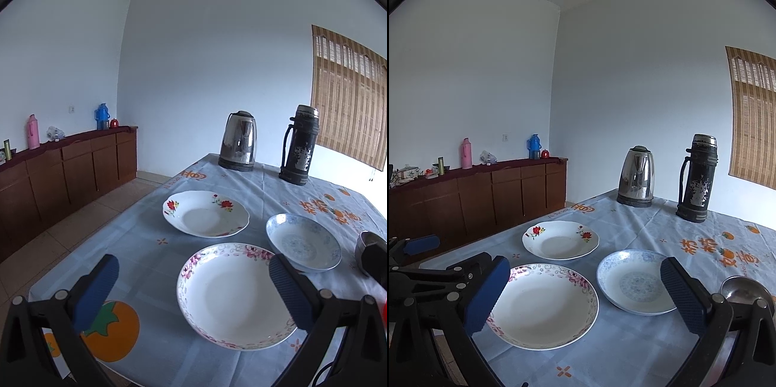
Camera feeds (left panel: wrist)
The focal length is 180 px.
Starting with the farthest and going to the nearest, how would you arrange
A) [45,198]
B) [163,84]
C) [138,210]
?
[163,84], [45,198], [138,210]

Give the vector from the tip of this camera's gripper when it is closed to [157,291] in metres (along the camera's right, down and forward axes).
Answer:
(-0.048, 0.090, 0.090)

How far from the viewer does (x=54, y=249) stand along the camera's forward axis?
118.6 cm

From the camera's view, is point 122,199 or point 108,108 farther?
point 108,108

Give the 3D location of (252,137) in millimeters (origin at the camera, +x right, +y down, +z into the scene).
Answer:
(243, -235, 705)

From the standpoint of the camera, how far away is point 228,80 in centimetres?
172.7

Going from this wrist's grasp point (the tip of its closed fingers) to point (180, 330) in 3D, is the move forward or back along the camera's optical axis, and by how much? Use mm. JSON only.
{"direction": "forward", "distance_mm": 41}

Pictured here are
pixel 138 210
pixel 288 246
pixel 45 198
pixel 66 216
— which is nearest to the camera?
pixel 288 246

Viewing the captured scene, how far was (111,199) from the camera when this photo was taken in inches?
79.98

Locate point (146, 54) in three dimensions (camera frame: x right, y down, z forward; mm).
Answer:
(-644, -1924, 1908)

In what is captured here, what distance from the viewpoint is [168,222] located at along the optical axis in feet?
1.194

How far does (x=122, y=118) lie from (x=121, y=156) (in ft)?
2.224

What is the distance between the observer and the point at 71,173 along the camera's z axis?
158.0 centimetres

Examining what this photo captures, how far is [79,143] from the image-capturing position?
157.7 cm

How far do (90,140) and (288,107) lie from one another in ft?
7.084

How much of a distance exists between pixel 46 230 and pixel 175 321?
1.885 metres

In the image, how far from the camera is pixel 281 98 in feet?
5.200

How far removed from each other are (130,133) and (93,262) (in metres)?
2.349

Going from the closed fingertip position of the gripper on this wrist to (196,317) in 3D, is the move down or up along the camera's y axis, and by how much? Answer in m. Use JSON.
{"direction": "down", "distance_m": 0.104}

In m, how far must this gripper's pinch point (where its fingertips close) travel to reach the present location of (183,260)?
0.163

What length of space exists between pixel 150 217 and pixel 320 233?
0.383m

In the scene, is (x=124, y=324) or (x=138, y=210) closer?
(x=124, y=324)

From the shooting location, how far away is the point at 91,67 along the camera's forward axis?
1.696 m

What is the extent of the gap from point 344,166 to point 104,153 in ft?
9.216

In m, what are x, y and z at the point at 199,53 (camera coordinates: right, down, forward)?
(0.080, -1.670, 1.688)

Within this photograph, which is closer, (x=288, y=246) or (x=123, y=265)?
(x=123, y=265)

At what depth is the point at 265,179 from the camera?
2.225 ft
